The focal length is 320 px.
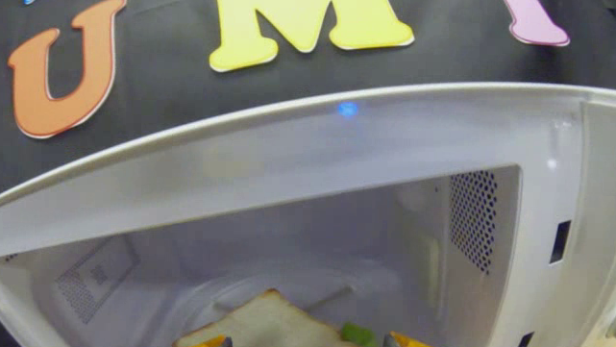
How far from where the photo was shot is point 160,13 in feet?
1.540

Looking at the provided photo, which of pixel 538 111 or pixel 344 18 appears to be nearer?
pixel 538 111

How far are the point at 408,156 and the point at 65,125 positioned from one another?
0.659 m

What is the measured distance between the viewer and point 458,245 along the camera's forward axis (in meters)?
0.176

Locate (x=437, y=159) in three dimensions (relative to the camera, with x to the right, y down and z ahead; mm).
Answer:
(42, -6, 94)

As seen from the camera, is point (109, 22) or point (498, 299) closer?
point (498, 299)

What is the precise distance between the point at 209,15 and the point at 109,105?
0.863 ft

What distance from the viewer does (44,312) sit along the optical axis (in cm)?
11.8

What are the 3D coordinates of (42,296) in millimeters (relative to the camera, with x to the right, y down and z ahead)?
(-168, 78, 125)

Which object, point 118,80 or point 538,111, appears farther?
point 118,80

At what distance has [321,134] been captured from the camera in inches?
3.52

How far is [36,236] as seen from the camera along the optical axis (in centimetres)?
9.3

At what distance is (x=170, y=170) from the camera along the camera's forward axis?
3.56 inches

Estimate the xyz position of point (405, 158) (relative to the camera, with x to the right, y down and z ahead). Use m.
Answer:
(0.030, -0.006, 0.093)

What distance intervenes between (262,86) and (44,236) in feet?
1.510

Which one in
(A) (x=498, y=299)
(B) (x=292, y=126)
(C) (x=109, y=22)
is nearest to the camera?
(B) (x=292, y=126)

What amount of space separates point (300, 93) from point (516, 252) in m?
0.457

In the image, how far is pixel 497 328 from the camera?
0.121 m

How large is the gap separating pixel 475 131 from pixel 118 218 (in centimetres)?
12.6

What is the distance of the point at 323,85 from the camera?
512mm

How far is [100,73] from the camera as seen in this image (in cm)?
47.6

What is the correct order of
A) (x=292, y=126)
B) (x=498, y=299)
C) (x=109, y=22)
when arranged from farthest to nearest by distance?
(x=109, y=22)
(x=498, y=299)
(x=292, y=126)
